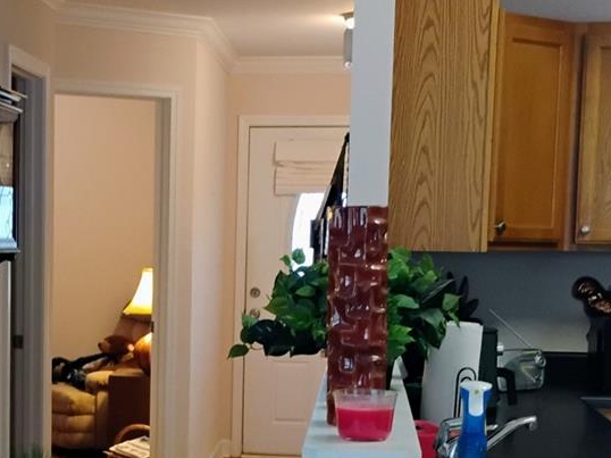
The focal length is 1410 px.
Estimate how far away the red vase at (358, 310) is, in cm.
253.2
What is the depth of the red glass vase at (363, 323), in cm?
253.2
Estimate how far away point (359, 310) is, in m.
2.48
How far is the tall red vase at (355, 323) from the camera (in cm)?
253.2
